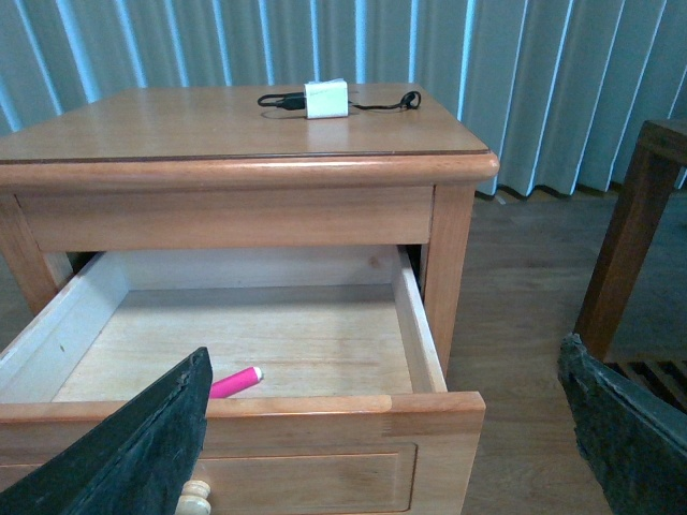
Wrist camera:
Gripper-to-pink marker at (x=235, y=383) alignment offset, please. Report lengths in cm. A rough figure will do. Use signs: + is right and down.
(-11, 22)
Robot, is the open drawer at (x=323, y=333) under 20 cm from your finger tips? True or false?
False
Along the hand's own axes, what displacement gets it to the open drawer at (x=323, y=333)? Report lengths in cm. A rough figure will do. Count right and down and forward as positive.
(-3, 23, 28)
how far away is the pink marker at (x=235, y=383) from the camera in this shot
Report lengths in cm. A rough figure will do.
39
